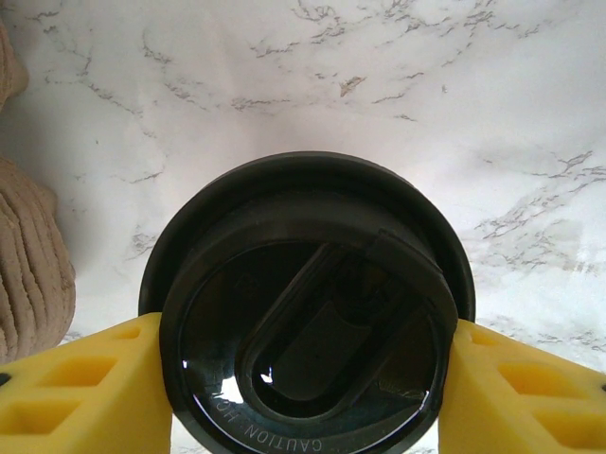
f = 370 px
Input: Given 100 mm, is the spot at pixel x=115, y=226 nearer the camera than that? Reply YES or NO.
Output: NO
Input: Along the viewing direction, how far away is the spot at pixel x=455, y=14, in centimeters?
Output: Roughly 18.4 cm.
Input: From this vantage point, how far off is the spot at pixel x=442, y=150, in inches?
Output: Looks like 7.9 in.
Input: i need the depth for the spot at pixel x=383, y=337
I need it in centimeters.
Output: I'd estimate 8.5 cm.
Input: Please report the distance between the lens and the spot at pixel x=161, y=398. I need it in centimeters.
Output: Looks like 8.8 cm.
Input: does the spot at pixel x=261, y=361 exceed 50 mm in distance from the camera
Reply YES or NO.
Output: YES
